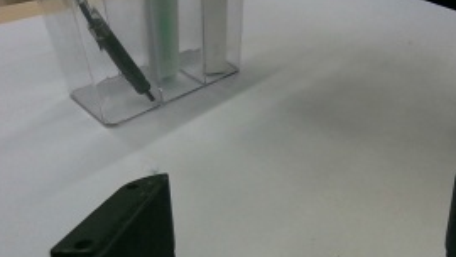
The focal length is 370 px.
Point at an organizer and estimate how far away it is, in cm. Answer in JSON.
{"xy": [144, 21], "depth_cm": 22.5}
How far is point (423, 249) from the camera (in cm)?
20.3
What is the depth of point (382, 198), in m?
0.228
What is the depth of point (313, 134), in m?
0.268
